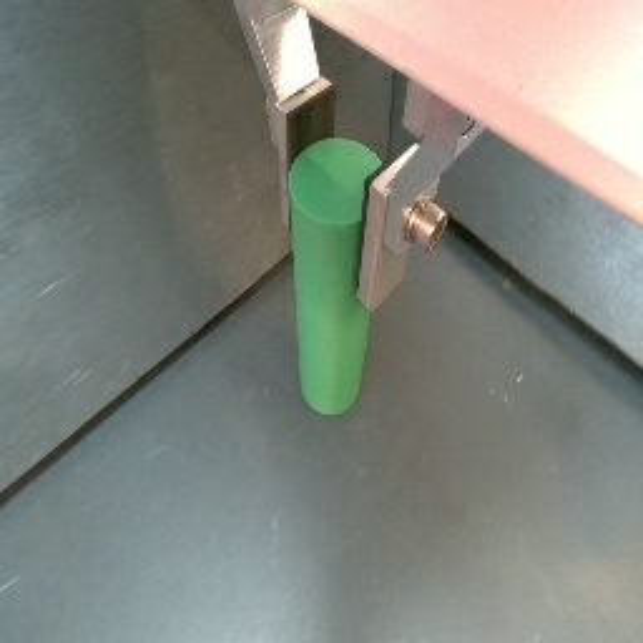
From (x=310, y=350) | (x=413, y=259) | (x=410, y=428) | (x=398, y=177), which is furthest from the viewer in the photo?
(x=413, y=259)

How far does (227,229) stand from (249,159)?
0.111 ft

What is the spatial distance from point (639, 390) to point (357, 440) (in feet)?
0.490

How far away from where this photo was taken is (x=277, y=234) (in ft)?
0.780

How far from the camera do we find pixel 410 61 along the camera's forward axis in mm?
75

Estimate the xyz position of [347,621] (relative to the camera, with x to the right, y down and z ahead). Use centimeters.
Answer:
(1.4, 9.1, 15.9)

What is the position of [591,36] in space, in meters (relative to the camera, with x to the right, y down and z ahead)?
(0.043, -0.033, 0.060)

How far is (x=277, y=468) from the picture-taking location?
18.9cm

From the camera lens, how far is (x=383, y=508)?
0.179 m

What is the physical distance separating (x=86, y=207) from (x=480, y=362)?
0.690ft

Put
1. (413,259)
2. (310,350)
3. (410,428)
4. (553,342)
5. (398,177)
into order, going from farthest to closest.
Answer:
(413,259), (553,342), (410,428), (310,350), (398,177)

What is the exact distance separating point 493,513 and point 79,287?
21.0cm

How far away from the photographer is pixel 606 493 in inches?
7.09

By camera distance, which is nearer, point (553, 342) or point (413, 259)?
point (553, 342)

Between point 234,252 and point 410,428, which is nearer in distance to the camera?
point 410,428

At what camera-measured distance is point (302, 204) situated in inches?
5.14

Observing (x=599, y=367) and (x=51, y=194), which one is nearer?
(x=51, y=194)

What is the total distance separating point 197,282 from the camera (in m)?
0.216

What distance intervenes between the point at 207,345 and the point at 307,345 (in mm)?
74

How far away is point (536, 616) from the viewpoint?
6.24 inches

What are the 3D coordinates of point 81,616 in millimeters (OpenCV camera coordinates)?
(-97, 91, 162)

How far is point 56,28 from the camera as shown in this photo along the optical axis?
0.179m

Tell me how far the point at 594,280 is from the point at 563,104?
0.185 metres
